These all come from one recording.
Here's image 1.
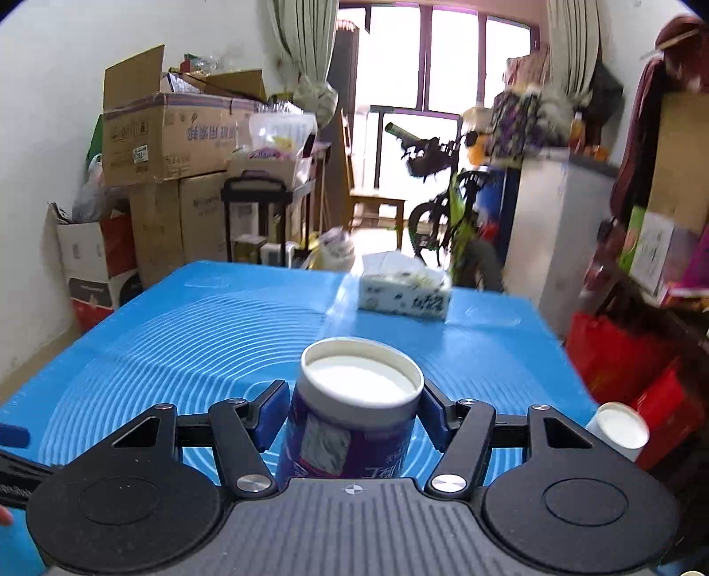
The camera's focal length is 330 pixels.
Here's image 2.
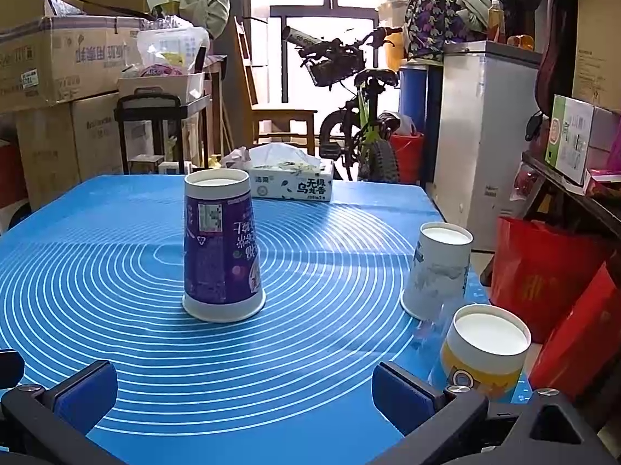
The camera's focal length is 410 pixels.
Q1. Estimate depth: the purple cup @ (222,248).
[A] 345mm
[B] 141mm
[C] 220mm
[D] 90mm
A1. A

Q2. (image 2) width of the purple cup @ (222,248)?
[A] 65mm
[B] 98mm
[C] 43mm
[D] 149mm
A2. A

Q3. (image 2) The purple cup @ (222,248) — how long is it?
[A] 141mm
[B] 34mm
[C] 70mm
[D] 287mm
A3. A

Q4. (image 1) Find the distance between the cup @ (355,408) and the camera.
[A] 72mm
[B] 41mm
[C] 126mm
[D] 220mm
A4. C

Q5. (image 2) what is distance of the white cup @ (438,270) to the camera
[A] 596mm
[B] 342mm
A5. B

